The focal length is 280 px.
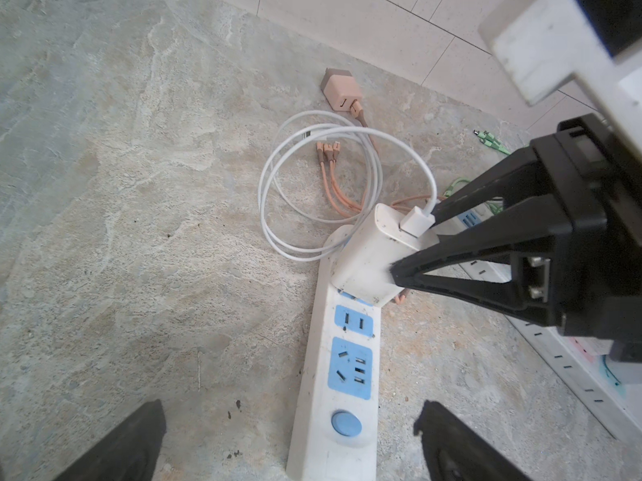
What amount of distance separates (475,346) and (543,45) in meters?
0.274

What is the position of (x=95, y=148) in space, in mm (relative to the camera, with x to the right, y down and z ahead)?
(-191, -73, 218)

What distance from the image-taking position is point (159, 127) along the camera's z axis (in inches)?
10.10

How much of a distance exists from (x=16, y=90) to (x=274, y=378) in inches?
12.14

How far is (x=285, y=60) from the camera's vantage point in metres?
0.404

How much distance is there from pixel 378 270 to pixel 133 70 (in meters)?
0.310

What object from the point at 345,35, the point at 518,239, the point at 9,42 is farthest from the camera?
the point at 345,35

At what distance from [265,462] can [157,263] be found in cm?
15.2

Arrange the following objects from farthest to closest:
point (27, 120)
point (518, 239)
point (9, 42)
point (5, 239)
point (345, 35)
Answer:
point (345, 35) → point (9, 42) → point (27, 120) → point (5, 239) → point (518, 239)

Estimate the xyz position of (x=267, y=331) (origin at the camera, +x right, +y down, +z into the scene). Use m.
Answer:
(-0.043, 0.068, 0.211)

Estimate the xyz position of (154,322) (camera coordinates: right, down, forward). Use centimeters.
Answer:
(-11.7, 5.4, 17.9)

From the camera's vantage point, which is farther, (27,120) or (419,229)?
(27,120)

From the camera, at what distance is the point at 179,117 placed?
0.894ft

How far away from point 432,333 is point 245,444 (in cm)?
20.0

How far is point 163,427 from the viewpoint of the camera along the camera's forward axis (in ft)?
0.278

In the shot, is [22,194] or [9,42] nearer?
[22,194]

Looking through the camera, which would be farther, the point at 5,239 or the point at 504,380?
the point at 504,380

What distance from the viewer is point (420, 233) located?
0.564 ft

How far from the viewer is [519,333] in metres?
0.342

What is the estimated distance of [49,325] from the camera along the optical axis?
0.152 metres

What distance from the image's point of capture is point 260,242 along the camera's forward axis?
0.246m

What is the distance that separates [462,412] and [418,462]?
66mm

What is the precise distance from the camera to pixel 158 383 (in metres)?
0.163
